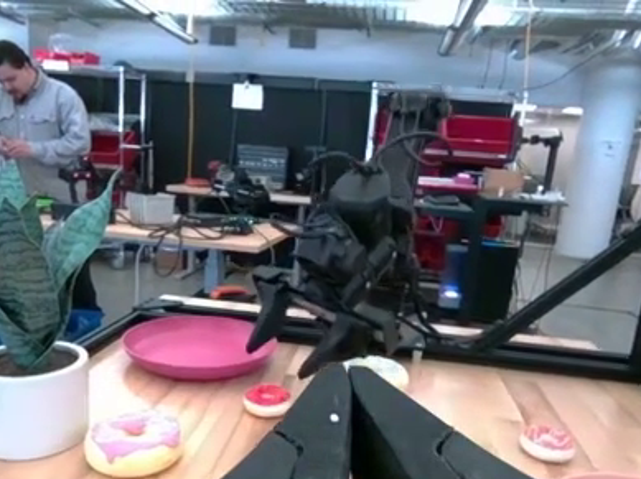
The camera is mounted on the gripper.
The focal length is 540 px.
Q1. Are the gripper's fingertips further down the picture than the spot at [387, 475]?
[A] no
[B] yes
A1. [A] no

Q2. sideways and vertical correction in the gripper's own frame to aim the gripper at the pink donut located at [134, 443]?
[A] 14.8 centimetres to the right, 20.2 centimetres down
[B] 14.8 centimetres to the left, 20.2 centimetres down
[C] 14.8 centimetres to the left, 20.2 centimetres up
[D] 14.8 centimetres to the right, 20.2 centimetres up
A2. [B] 14.8 centimetres to the left, 20.2 centimetres down

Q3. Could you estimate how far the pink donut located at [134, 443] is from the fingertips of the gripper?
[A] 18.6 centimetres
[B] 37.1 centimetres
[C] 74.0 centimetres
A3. [B] 37.1 centimetres

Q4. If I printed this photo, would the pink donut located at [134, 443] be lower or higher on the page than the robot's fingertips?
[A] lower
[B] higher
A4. [A] lower

